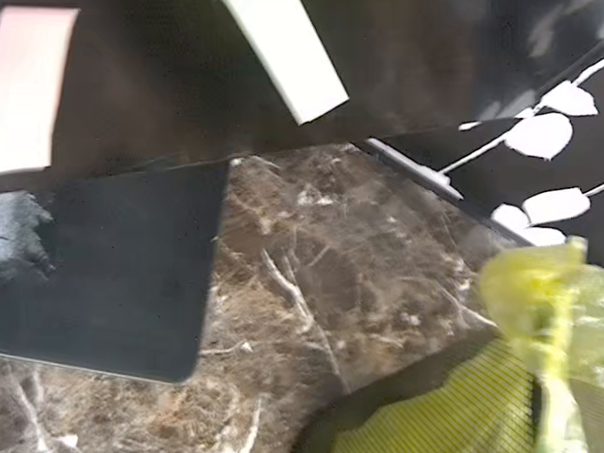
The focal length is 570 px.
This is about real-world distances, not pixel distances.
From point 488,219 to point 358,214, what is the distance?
0.803 feet

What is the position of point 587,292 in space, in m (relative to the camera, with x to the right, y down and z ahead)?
(0.195, 0.043, 0.366)

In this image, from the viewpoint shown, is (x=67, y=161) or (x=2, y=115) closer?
(x=2, y=115)

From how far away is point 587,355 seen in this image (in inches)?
16.25

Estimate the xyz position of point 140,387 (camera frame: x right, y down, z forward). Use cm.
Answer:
(-11.0, 10.6, 45.2)

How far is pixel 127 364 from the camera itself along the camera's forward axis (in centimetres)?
44.2

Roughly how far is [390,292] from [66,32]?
473 millimetres

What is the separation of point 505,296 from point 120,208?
30.3 cm

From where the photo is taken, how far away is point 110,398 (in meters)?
0.439

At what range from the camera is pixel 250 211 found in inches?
21.92

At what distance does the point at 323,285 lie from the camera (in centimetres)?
57.4

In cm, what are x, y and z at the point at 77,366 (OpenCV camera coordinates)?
(-14.4, 8.5, 42.6)

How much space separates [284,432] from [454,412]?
18.9cm

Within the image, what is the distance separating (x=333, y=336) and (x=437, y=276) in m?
0.176

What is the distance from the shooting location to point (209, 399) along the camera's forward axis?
47.5cm

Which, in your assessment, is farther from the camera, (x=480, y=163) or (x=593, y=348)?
(x=480, y=163)

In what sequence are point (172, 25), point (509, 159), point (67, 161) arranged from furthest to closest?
point (509, 159) > point (67, 161) > point (172, 25)

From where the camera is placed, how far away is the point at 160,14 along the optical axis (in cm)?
20.9

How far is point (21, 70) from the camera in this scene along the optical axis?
209 mm

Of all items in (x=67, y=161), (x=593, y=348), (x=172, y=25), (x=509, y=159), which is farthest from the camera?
(x=509, y=159)

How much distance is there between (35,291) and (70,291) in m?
0.021

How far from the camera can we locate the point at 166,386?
0.461 m
